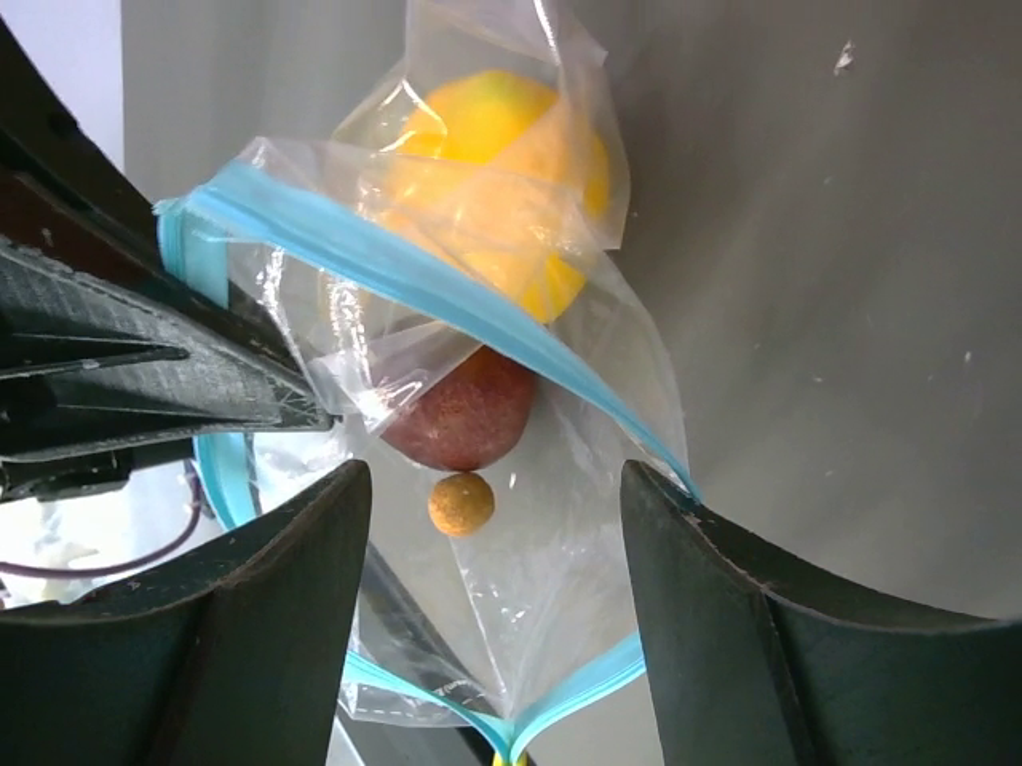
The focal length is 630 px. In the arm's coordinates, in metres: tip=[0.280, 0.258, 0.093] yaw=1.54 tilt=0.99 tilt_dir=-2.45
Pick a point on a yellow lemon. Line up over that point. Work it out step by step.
Yellow lemon: at (495, 224)
Where the gripper would land: (673, 417)
Gap right in the picture: about -0.003 m
Gap up in the picture: about 0.057 m
Picture right, in the arm's axes = (cos(yaw), sin(yaw)) = (cos(1.54), sin(1.54)) = (0.031, 1.000)
Picture up, in the arm's axes = (-sin(yaw), cos(yaw)) = (-1.000, 0.031)
Move = gap right * picture right + gap up * picture up = -0.003 * (0.031, 1.000) + 0.057 * (-1.000, 0.031) = (-0.057, -0.001) m
New position = tip + move = (0.280, 0.258) + (-0.057, -0.001) = (0.223, 0.257) m
Distance to move = sqrt((-0.057)^2 + (-0.001)^2) = 0.057 m
Lined up to begin with (within 0.02 m)? 0.057 >= 0.02, so no
